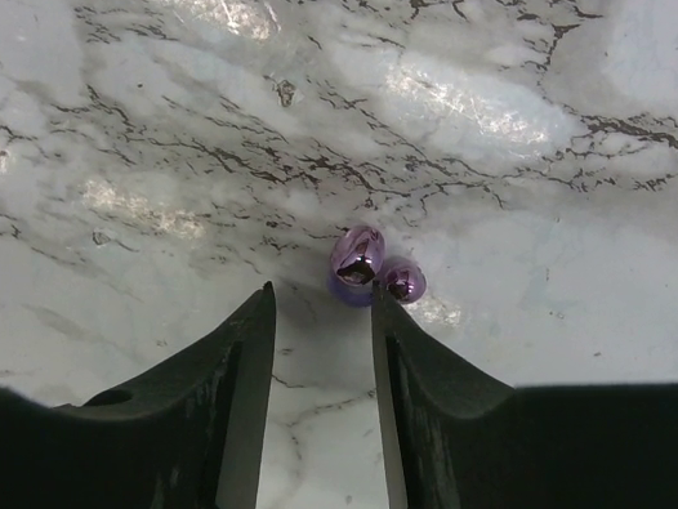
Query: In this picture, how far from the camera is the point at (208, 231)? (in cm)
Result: approximately 15.1cm
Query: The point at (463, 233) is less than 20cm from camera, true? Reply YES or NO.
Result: YES
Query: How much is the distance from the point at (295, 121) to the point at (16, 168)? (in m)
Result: approximately 0.081m
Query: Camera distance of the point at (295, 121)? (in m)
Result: approximately 0.143m
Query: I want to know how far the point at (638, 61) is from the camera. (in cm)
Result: approximately 14.2cm
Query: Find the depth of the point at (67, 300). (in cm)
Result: approximately 15.6cm
